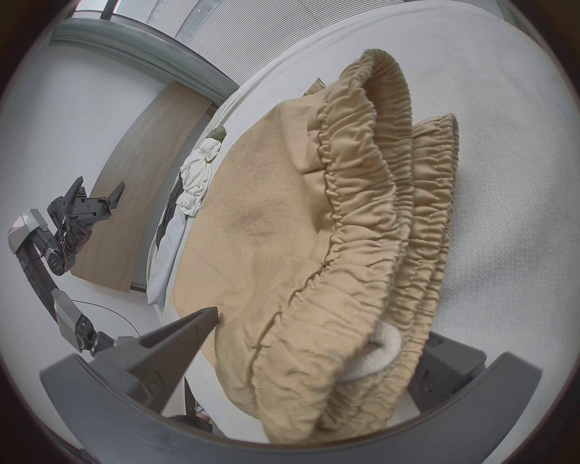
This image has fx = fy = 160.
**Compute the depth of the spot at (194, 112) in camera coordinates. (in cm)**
The camera depth at the spot at (194, 112) is 89.2 centimeters.

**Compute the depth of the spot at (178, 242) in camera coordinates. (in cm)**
The camera depth at the spot at (178, 242) is 36.2 centimeters.

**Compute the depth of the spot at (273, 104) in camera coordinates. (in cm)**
The camera depth at the spot at (273, 104) is 25.0 centimeters.

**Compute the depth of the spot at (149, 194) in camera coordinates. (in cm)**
The camera depth at the spot at (149, 194) is 70.7 centimeters.

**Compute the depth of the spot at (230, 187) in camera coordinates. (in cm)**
The camera depth at the spot at (230, 187) is 16.9 centimeters.

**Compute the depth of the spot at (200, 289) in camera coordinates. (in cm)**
The camera depth at the spot at (200, 289) is 12.8 centimeters.

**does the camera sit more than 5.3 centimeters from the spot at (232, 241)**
yes

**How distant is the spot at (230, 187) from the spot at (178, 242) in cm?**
The real-world distance between the spot at (178, 242) and the spot at (230, 187) is approximately 30.7 centimeters.

